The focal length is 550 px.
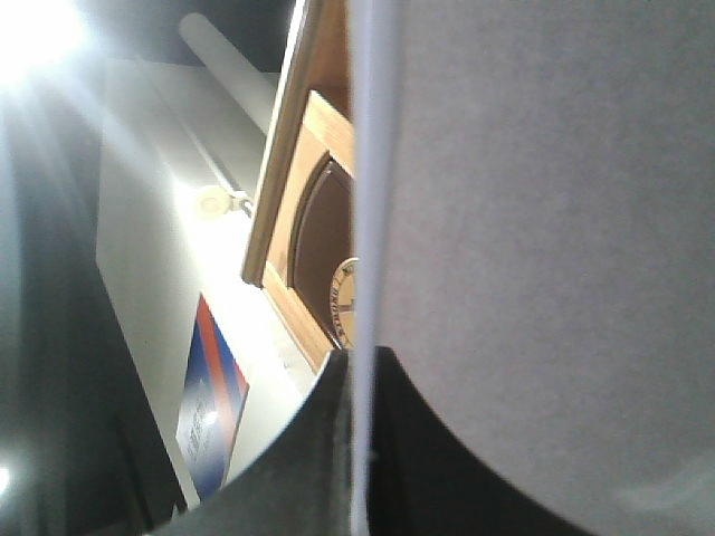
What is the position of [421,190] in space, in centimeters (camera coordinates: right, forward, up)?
(2.2, 19.1, 2.0)

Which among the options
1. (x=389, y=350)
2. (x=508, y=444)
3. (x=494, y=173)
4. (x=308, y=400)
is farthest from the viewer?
(x=508, y=444)

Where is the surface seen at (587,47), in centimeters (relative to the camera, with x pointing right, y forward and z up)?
(6.7, 16.1, 5.8)

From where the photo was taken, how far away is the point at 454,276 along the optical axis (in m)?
0.177

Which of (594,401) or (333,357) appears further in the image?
(594,401)

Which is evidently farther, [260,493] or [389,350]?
[389,350]

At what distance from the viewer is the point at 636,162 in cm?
19.1

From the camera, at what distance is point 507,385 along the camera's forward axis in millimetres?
207

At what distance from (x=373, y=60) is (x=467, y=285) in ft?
0.426

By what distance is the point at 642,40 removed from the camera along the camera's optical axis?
0.619 ft

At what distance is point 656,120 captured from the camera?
19.8 centimetres

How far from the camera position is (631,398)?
25.4 cm

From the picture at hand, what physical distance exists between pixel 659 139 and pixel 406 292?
110 mm

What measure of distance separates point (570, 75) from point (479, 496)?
12.4 cm

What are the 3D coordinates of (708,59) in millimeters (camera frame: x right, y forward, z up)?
(134, 212, 73)

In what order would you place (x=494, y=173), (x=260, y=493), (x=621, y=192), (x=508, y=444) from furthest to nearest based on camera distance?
1. (x=508, y=444)
2. (x=621, y=192)
3. (x=494, y=173)
4. (x=260, y=493)

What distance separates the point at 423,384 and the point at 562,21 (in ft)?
0.499

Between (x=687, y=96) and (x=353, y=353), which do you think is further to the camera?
(x=687, y=96)

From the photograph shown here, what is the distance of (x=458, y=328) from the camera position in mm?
198

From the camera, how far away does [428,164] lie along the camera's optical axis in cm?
18.1

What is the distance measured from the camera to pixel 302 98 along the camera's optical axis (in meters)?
0.796

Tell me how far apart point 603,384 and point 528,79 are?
0.146 metres

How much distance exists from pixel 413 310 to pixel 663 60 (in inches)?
5.03
